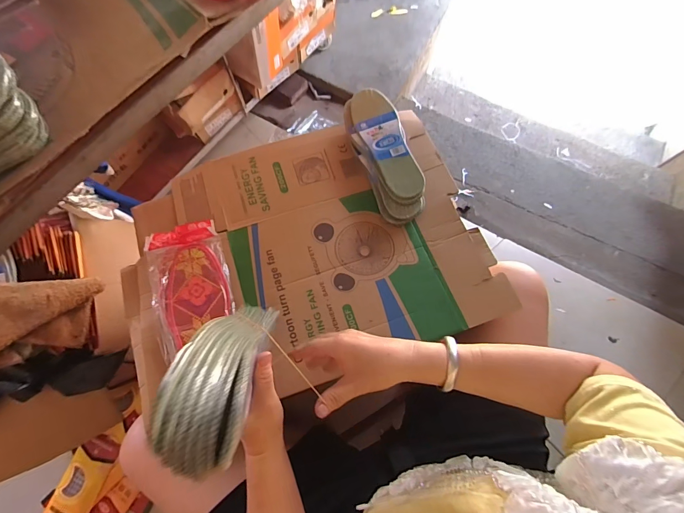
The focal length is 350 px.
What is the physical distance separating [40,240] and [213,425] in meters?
0.713

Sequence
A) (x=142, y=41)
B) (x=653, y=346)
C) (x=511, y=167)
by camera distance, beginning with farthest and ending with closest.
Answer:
(x=511, y=167) → (x=653, y=346) → (x=142, y=41)

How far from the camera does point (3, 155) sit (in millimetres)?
280

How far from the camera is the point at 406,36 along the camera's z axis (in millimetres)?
1366

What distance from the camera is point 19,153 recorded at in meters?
0.287

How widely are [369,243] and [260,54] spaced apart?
66.5 cm

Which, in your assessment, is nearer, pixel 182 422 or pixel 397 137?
pixel 182 422

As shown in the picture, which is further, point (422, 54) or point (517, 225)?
point (422, 54)

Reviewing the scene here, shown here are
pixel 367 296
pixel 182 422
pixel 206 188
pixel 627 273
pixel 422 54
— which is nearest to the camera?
pixel 182 422

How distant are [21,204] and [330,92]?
117.6 centimetres

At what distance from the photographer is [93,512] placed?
2.710 ft

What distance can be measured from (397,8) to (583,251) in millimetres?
1174

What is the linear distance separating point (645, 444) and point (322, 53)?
1422 millimetres

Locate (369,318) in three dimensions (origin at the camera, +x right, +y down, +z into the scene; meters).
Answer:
(0.041, 0.092, 0.510)

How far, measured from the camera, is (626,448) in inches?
10.02

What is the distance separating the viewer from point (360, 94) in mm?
608

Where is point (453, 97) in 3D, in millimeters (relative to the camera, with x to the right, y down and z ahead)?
(502, -718, 1563)

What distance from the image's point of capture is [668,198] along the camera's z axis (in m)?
1.377

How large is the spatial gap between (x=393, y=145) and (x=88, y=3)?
0.411m

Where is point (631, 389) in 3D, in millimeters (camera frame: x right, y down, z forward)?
(264, 121, 315)

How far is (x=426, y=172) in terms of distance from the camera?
59.3 cm

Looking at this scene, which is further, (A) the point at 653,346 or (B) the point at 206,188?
(A) the point at 653,346

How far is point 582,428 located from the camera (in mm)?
302
